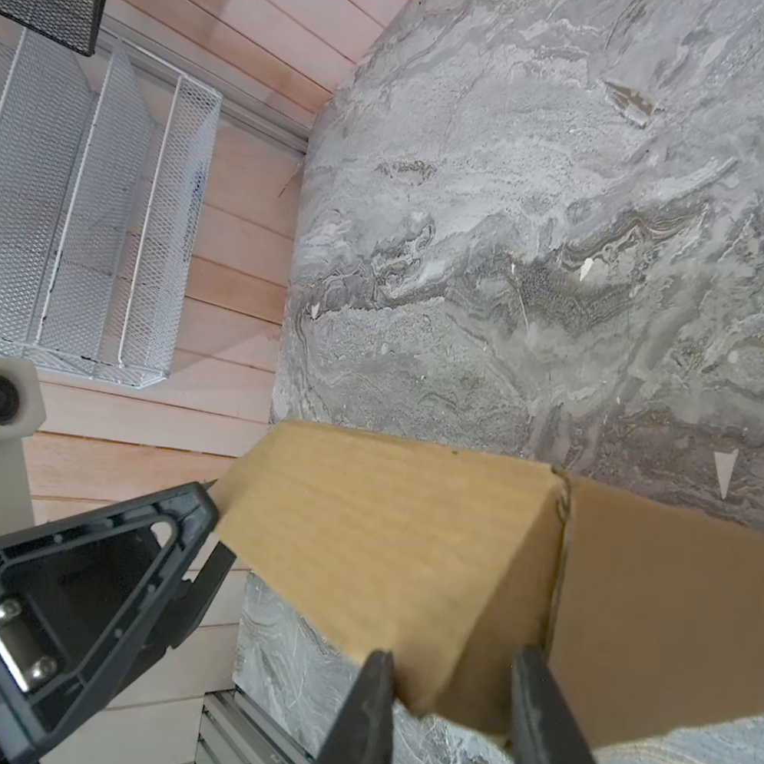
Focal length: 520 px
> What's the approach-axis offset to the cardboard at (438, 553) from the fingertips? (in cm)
2.0
